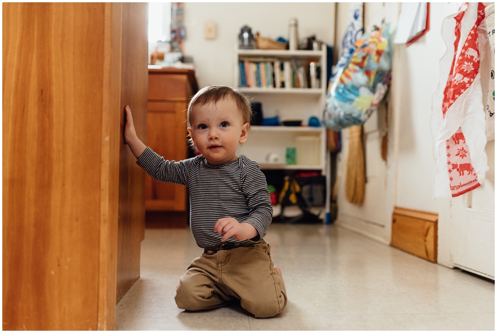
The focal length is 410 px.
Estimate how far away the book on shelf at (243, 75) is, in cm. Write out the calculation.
Edge pixels: (241, 60), (242, 86)
Actual span ≈ 19.7 cm
Span in the image = √((242 − 241)² + (86 − 60)²) = 26 px
Distance from the camera = focal length × actual span ÷ span in the image = 410 × 19.7 ÷ 26 = 310.7 cm
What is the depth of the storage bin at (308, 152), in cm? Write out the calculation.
Edge pixels: (308, 135), (308, 165)
Actual span ≈ 23.1 cm
Span in the image = 165 − 135 = 30 px
Distance from the camera = focal length × actual span ÷ span in the image = 410 × 23.1 ÷ 30 = 315.7 cm
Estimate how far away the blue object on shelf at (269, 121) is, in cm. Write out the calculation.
Edge pixels: (261, 123), (279, 120)
Actual span ≈ 13.4 cm
Span in the image = √((279 − 261)² + (123 − 120)²) = 18 px
Distance from the camera = focal length × actual span ÷ span in the image = 410 × 13.4 ÷ 18 = 305.2 cm
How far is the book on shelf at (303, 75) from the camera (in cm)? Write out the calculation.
Edge pixels: (300, 66), (304, 88)
Actual span ≈ 17.3 cm
Span in the image = √((304 − 300)² + (88 − 66)²) = 22 px
Distance from the camera = focal length × actual span ÷ span in the image = 410 × 17.3 ÷ 22 = 322.4 cm
